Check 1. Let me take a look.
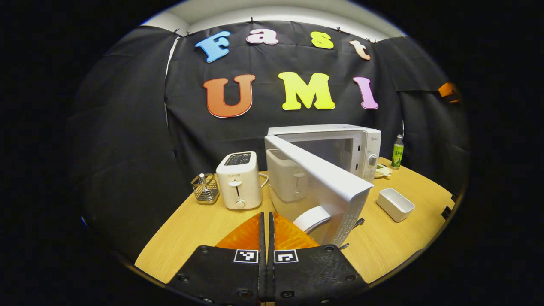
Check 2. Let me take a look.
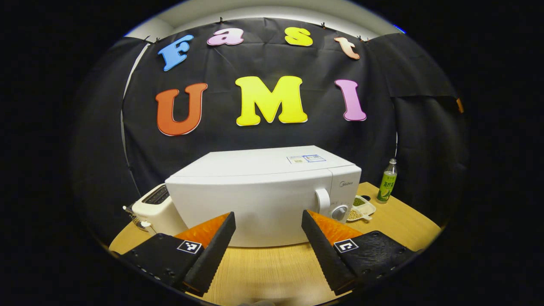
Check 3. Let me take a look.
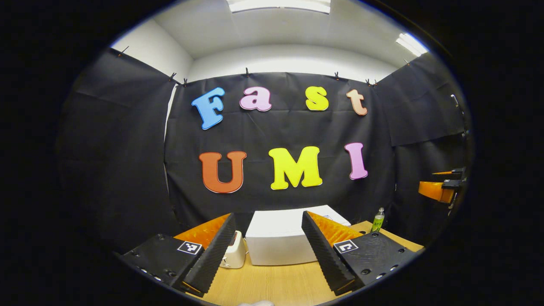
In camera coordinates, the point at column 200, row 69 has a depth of 37 in.
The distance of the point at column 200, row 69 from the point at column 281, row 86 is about 32 in.
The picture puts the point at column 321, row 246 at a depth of 3 in.
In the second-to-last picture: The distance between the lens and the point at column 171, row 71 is 19 in.
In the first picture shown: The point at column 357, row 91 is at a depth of 30 in.
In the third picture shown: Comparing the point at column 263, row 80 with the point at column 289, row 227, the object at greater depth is the point at column 263, row 80.
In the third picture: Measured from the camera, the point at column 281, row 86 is 37 in away.
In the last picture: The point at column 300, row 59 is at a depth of 41 in.
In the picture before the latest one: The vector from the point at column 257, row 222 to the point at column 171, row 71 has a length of 36 in.
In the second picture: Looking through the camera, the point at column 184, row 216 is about 9 in away.
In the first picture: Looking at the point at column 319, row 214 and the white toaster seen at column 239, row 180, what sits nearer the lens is the point at column 319, row 214.
